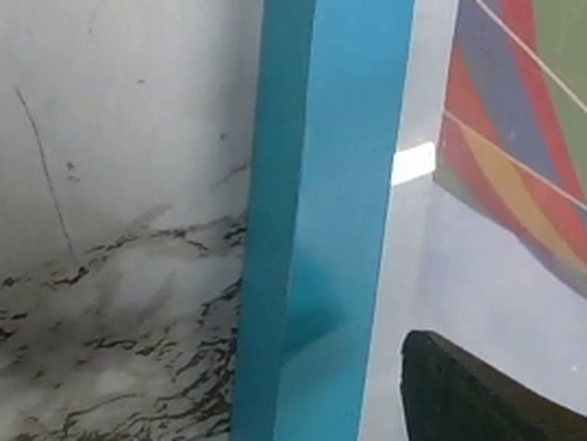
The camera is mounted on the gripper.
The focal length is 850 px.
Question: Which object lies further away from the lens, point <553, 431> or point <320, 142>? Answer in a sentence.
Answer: Between point <320, 142> and point <553, 431>, the one that lies farther from the camera is point <320, 142>.

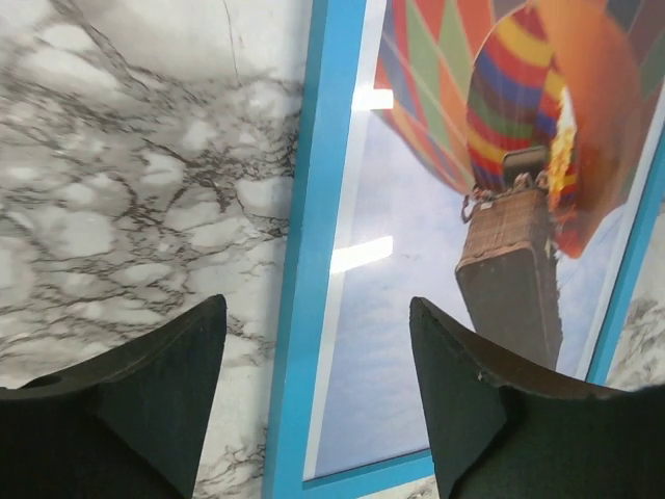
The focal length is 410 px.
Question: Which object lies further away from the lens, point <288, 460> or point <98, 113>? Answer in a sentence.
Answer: Between point <98, 113> and point <288, 460>, the one that lies farther from the camera is point <288, 460>.

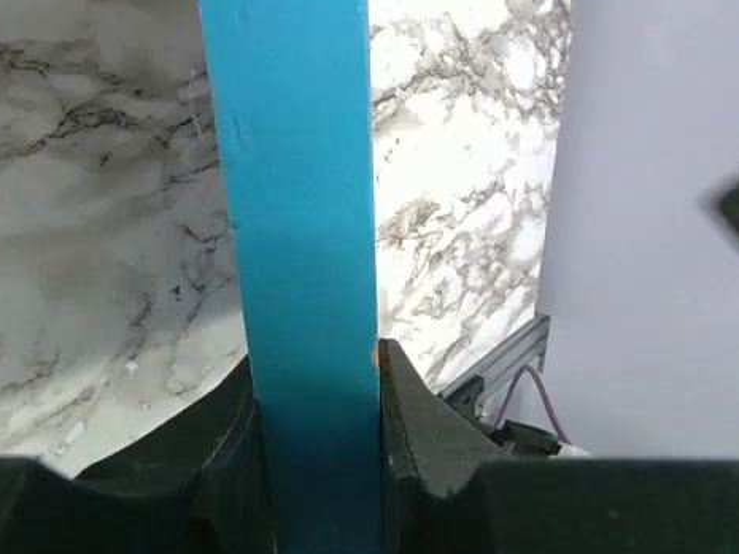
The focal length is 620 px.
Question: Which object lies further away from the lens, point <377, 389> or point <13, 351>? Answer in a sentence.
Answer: Between point <13, 351> and point <377, 389>, the one that lies farther from the camera is point <13, 351>.

